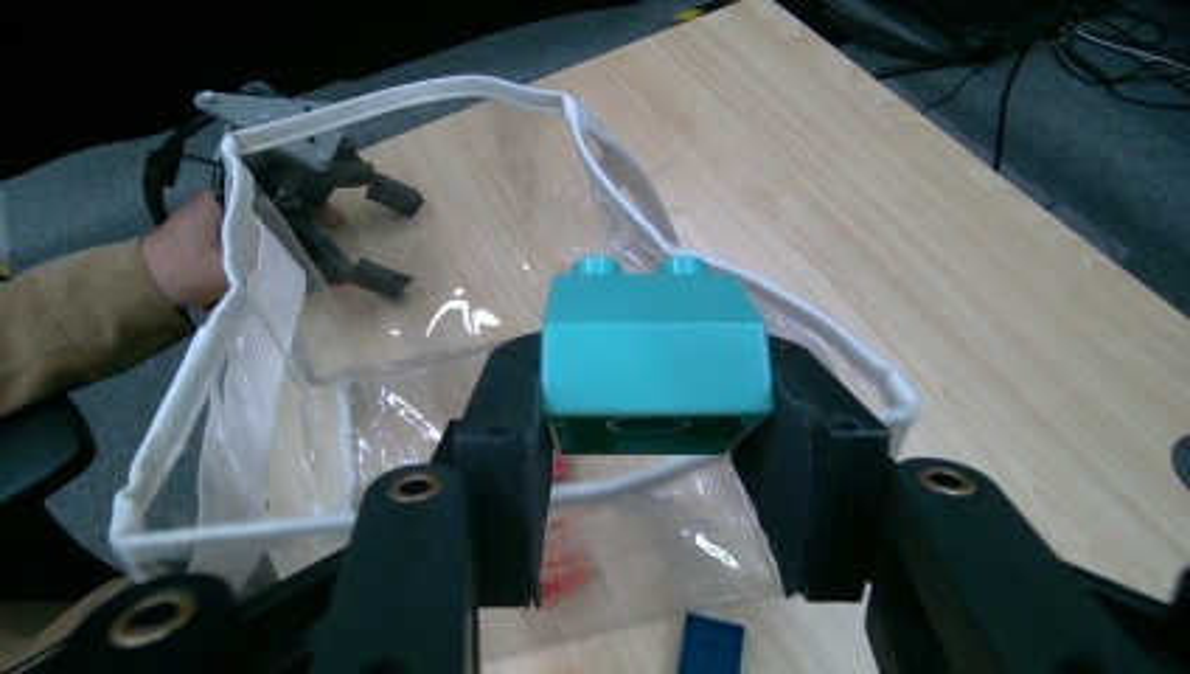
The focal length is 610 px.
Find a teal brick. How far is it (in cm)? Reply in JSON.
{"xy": [655, 363], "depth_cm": 8.9}
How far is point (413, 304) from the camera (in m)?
0.446
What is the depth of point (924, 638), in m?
0.065
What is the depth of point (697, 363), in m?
0.089
